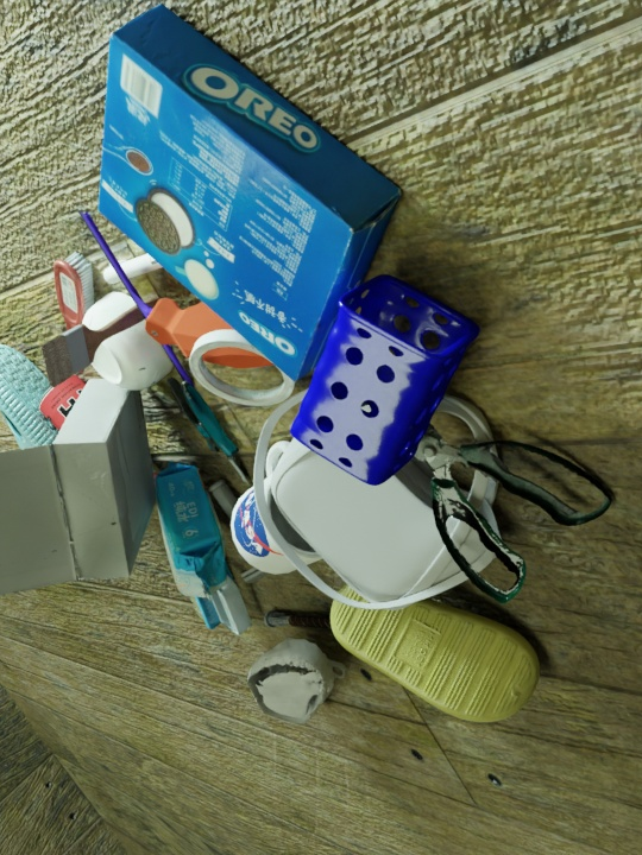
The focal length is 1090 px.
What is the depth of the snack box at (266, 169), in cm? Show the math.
Edge pixels: (109, 43), (376, 252)
Real size parallel to the image plane: about 26.0 cm
Size in pixels = sqrt((376 - 109)^2 + (252 - 43)^2) = 339 px
Depth = focal length * real size / size in pixels = 1090 * 26.0 / 339 = 83.6 cm
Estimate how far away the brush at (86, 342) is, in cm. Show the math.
Edge pixels: (49, 381), (138, 309)
Real size parallel to the image plane: about 10.8 cm
Size in pixels = sqrt((138 - 49)^2 + (381 - 309)^2) = 114 px
Depth = focal length * real size / size in pixels = 1090 * 10.8 / 114 = 103.3 cm
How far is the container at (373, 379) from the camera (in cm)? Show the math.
Edge pixels: (420, 291), (330, 463)
Real size parallel to the image plane: about 13.8 cm
Size in pixels = sqrt((420 - 330)^2 + (463 - 291)^2) = 194 px
Depth = focal length * real size / size in pixels = 1090 * 13.8 / 194 = 77.5 cm
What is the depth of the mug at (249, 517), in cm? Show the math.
Edge pixels: (276, 442), (309, 563)
Real size parallel to the image plane: about 12.0 cm
Size in pixels = sqrt((309 - 276)^2 + (563 - 442)^2) = 125 px
Depth = focal length * real size / size in pixels = 1090 * 12.0 / 125 = 104.6 cm
